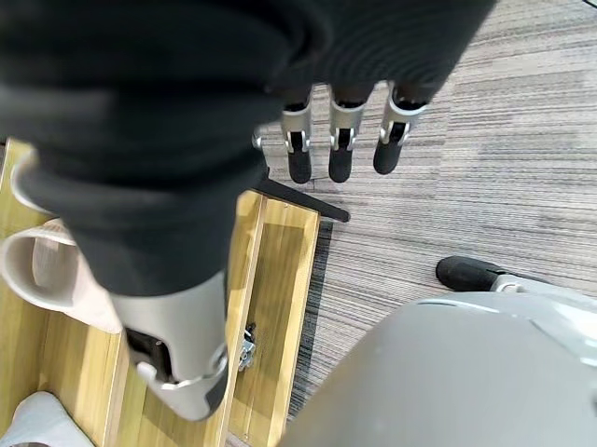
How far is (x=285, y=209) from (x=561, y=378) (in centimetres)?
57.6

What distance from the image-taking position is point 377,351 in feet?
0.41

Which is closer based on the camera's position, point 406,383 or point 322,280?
point 406,383

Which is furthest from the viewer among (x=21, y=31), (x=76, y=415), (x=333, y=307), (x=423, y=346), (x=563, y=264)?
(x=333, y=307)

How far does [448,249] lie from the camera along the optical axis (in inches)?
22.96

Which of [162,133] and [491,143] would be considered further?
[491,143]

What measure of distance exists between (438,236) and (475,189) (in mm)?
108

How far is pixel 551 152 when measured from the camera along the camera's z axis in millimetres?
509

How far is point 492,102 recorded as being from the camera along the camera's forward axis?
565 millimetres

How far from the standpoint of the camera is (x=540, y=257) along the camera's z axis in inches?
19.84

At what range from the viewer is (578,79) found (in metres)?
0.49

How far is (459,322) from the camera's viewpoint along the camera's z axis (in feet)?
0.45

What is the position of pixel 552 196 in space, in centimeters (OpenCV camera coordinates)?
(45.9, -7.1, 50.3)

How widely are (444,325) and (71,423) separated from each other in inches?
17.74

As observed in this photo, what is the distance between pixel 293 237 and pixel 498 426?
1.870 ft

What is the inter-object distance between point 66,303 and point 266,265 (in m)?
0.39

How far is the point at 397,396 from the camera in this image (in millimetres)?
102

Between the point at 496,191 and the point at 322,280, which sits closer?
the point at 496,191

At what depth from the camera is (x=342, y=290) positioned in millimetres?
697

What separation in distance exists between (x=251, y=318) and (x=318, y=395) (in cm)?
58.8

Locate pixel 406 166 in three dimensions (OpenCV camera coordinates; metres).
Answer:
(0.266, -0.156, 0.644)

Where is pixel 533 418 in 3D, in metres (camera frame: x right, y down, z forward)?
(0.081, 0.059, 0.094)

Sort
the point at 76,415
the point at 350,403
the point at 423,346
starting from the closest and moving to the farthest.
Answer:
the point at 350,403 < the point at 423,346 < the point at 76,415
